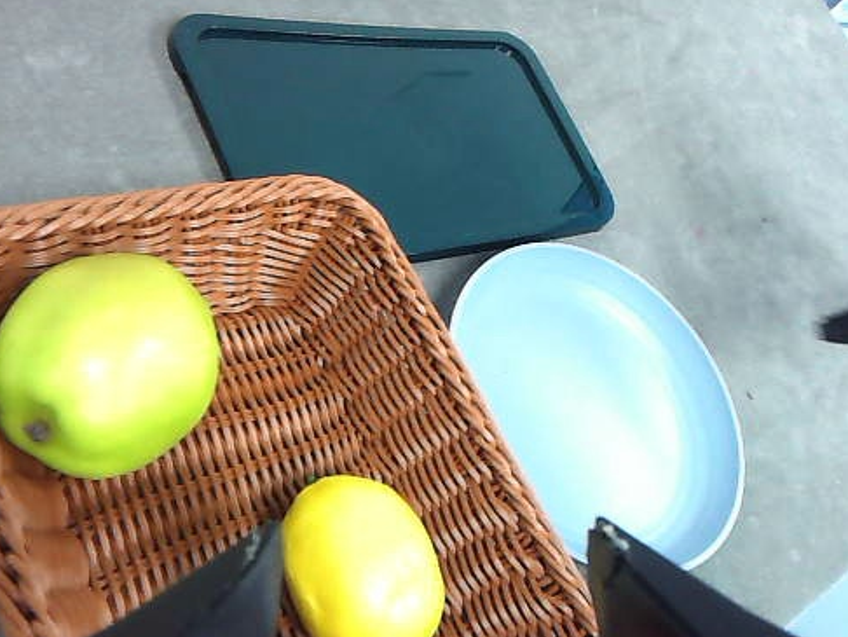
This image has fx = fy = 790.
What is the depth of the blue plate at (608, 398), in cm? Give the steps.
Physical size ≈ 20.3 cm
Edge pixels: (529, 245), (695, 564)
Size in pixels = √((695 − 529)² + (564 − 245)²) = 360 px
Depth = focal length × physical size / size in pixels = 790 × 20.3 / 360 = 44.5 cm
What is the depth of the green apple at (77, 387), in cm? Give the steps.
Physical size ≈ 7.9 cm
Edge pixels: (19, 446), (186, 280)
Size in pixels = √((186 − 19)² + (446 − 280)²) = 235 px
Depth = focal length × physical size / size in pixels = 790 × 7.9 / 235 = 26.6 cm
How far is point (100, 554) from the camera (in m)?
0.293
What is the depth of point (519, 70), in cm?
57.3
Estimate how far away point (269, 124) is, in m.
0.436
